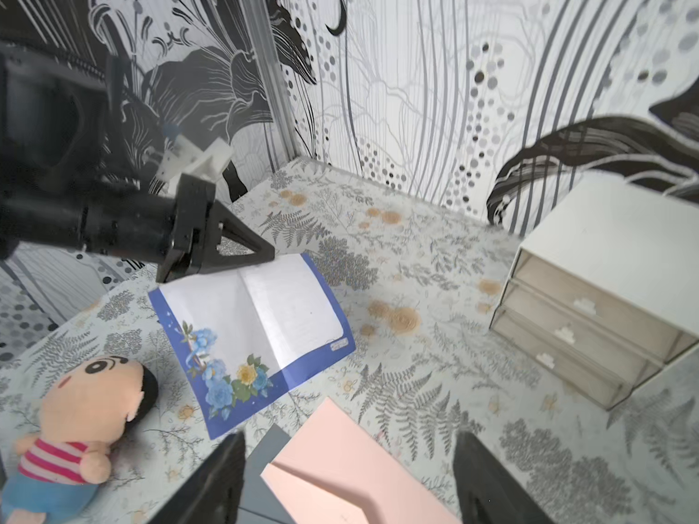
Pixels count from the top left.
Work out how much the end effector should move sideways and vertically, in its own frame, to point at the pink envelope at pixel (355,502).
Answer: Shift 0.5 cm right and 26.1 cm down.
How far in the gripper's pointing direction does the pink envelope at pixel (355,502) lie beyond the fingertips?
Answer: 13.0 cm more.
